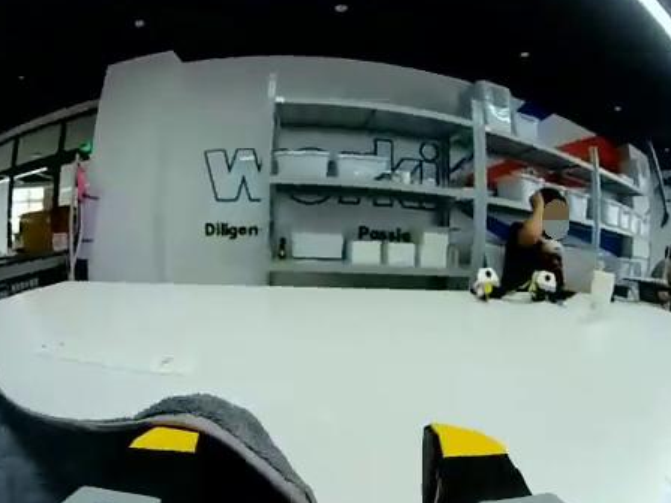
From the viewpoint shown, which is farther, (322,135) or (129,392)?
(322,135)

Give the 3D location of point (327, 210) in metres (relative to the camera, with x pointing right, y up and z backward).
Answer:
(-0.065, 0.339, -2.598)

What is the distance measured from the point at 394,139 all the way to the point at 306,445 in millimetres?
2721

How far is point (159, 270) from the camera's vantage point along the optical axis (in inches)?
92.61

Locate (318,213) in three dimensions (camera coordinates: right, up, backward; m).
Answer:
(-0.138, 0.314, -2.588)

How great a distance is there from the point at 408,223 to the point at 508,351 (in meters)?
2.305

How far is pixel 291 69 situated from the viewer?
2.504 metres

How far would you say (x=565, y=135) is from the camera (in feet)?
9.712

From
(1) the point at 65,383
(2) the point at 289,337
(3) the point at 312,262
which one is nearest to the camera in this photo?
(1) the point at 65,383

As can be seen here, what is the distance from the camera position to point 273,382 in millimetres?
334

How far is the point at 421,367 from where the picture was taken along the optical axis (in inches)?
15.53

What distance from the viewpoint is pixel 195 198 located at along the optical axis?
2.431m

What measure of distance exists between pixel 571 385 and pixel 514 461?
20.8cm

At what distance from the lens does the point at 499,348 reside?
46.6 centimetres

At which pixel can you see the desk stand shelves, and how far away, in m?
[376,207], 2.651 m

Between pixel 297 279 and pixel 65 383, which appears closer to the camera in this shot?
pixel 65 383

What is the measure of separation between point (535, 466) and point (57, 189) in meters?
4.277

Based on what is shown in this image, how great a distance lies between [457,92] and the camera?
9.034ft
